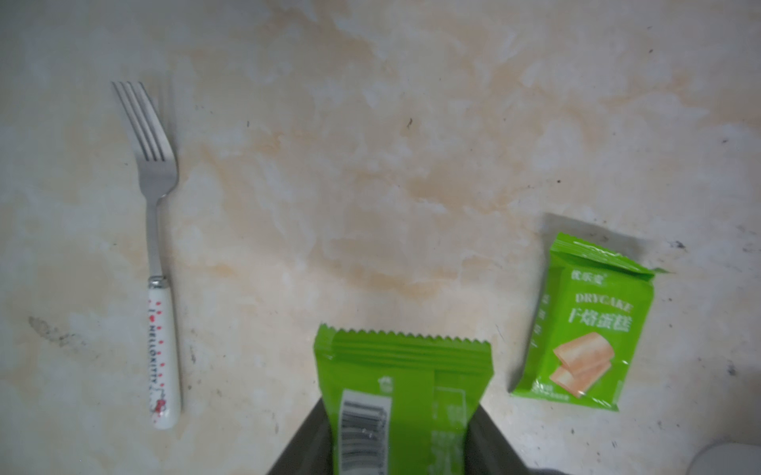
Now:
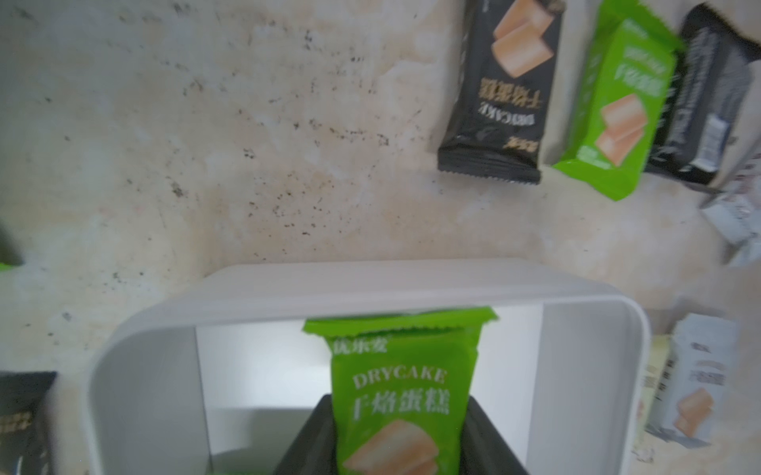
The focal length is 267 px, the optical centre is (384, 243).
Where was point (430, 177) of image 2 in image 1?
out of view
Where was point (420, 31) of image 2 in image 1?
out of view
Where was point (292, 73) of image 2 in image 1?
out of view
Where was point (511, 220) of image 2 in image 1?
out of view
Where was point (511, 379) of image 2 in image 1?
out of view
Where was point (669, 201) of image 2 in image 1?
out of view
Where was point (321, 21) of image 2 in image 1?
out of view
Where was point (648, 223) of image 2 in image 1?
out of view
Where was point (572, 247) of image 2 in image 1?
out of view
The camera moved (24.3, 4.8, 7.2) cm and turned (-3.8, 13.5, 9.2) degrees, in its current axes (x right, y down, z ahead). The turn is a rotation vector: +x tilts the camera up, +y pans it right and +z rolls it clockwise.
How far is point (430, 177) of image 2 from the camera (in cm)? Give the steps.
Same point in image 1: out of view, so can't triangulate
Estimated depth: about 12.9 cm
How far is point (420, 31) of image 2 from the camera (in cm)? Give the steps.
Same point in image 1: out of view, so can't triangulate
Estimated depth: about 11.7 cm
